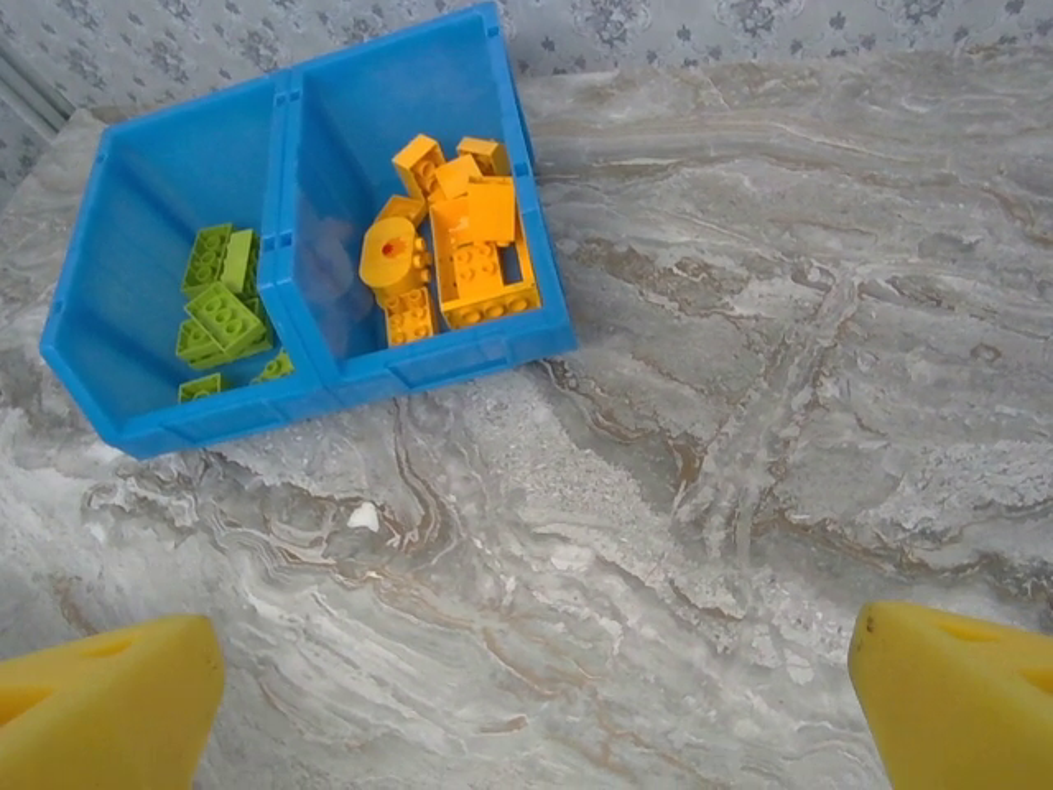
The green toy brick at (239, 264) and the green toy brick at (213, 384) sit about 3.9 inches from each other.
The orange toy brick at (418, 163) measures 1.3 inches across.
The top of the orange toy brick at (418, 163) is 2.1 inches above the table.
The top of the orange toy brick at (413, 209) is 0.8 inches above the table.
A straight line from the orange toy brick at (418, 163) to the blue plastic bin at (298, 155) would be 3.7 inches long.
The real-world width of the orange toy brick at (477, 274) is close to 1.3 inches.
